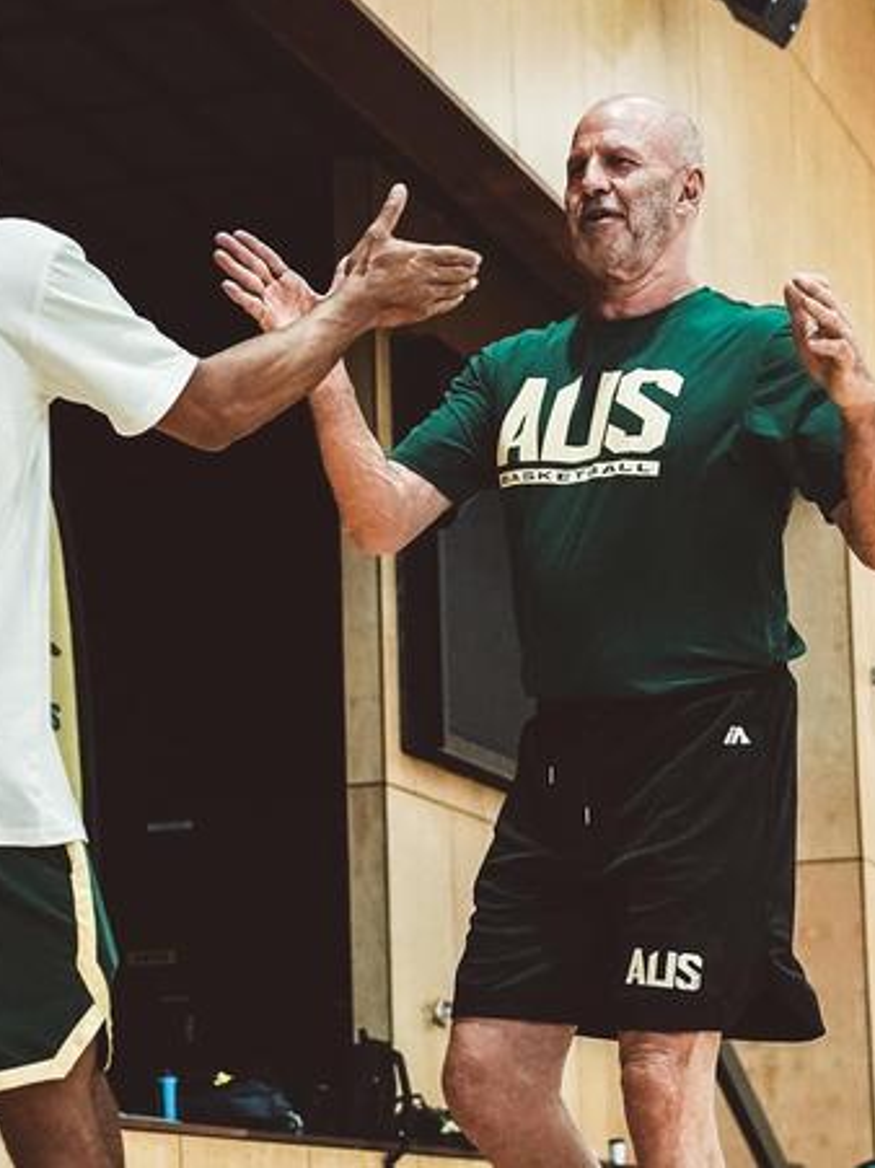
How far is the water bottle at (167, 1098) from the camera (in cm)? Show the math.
Endpoints: (168, 1072), (169, 1123)
Real size ~ 18.3 cm
Apparent size = sqrt((169 - 168)**2 + (1123 - 1072)**2) = 51 px
Focal length ~ 2740 px
Distance from the camera = focal length * real size / apparent size = 2740 * 18.3 / 51 = 983.2 cm
